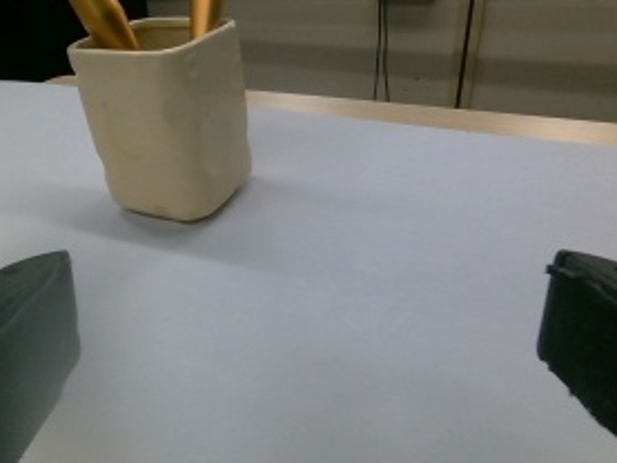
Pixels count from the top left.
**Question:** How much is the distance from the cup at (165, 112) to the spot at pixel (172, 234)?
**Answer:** 7.9cm

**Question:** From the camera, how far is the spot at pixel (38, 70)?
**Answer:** 119.1cm

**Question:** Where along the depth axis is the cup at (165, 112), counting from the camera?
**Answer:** 25.6cm

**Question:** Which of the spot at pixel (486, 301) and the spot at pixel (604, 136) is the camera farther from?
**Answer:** the spot at pixel (604, 136)

